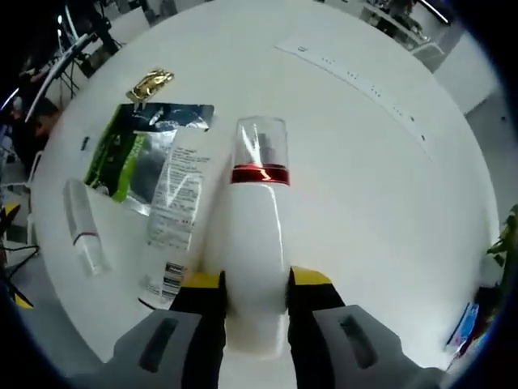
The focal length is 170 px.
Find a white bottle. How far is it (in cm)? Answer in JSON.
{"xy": [256, 267], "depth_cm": 8.9}
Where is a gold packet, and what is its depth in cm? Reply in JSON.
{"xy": [157, 77], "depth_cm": 17.2}
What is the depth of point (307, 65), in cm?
17.5
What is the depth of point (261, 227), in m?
0.095
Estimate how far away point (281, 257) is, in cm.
9.2
